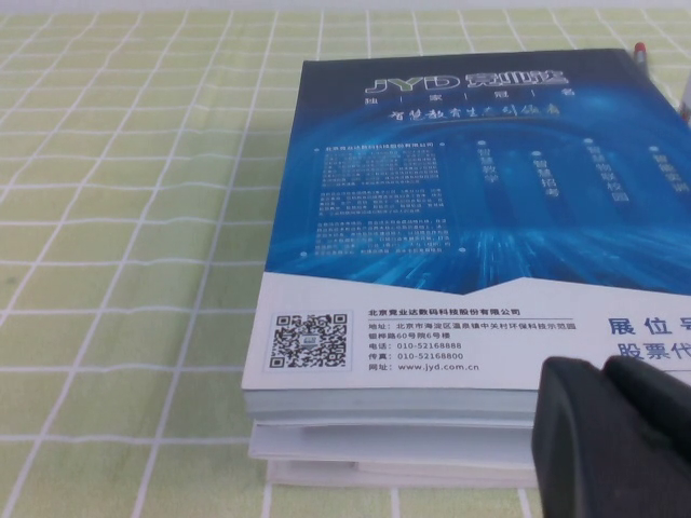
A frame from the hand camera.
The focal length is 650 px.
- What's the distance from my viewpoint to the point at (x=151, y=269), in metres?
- In this image, the depth of the point at (x=151, y=269) is roughly 0.367m.
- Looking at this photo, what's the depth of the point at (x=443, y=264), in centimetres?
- Along the camera's viewing axis, the point at (x=443, y=264) is 27.0cm out.
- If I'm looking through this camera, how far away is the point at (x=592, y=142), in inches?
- The point at (x=592, y=142) is at a depth of 13.3in.
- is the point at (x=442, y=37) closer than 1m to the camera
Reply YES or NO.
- YES
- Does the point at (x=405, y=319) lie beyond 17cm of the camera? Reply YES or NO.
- YES
